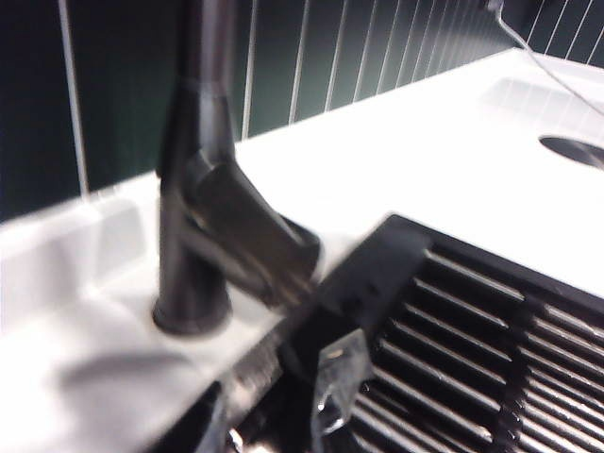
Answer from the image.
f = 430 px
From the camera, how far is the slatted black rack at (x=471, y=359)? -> Roughly 14.9 inches.
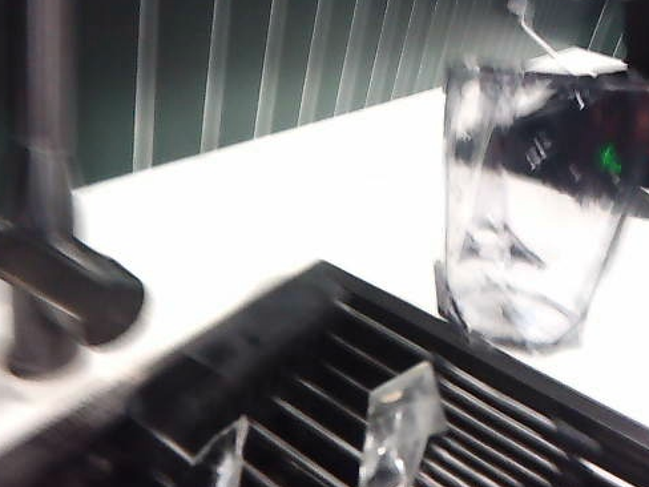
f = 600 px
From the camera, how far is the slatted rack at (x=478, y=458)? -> Roughly 18.3 inches.
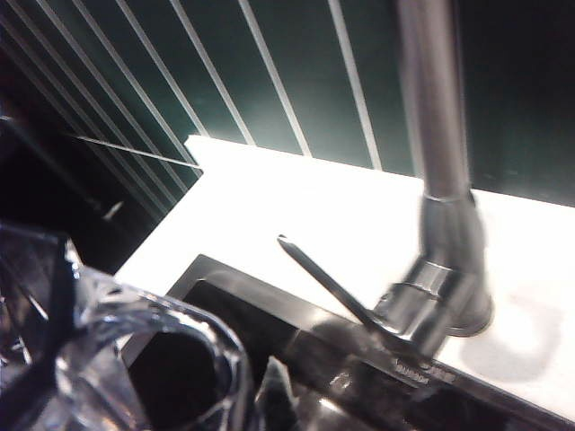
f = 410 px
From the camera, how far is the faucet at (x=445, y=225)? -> Roughly 8.8 inches.
